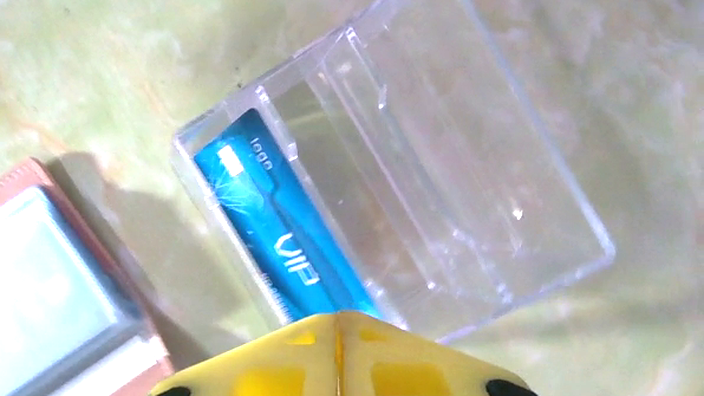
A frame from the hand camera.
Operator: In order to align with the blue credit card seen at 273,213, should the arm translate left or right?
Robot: left
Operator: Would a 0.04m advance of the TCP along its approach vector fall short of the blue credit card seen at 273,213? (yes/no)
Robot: yes
